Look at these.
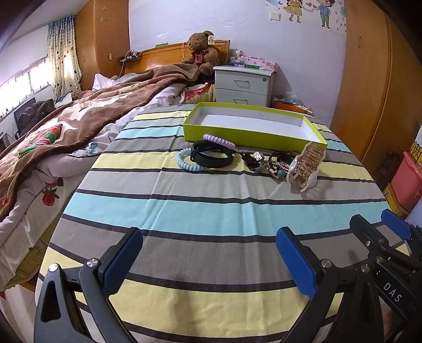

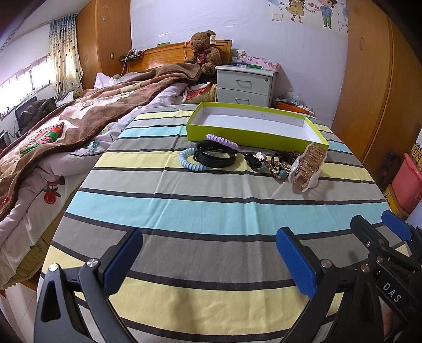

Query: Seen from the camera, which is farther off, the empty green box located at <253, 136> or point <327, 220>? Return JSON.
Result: {"estimate": "empty green box located at <253, 136>"}
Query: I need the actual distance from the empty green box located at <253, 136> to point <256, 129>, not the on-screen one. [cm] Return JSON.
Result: {"estimate_cm": 7.7}
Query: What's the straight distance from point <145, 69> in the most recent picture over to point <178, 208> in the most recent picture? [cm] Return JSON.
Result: {"estimate_cm": 211.0}
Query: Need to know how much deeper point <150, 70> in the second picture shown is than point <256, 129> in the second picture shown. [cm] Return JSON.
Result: {"estimate_cm": 117.6}
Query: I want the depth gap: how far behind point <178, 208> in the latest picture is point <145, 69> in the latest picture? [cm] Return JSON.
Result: {"estimate_cm": 136.5}
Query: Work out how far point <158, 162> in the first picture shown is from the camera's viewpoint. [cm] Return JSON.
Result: {"estimate_cm": 24.8}
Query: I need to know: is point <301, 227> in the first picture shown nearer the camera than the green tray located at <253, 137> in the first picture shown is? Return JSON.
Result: {"estimate": true}
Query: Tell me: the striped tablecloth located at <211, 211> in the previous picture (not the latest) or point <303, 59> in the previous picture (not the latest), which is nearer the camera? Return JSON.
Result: {"estimate": "striped tablecloth located at <211, 211> in the previous picture (not the latest)"}
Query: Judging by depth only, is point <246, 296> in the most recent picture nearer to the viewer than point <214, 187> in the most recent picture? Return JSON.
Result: {"estimate": true}
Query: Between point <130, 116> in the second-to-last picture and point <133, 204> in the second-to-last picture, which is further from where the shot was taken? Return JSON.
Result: {"estimate": "point <130, 116> in the second-to-last picture"}
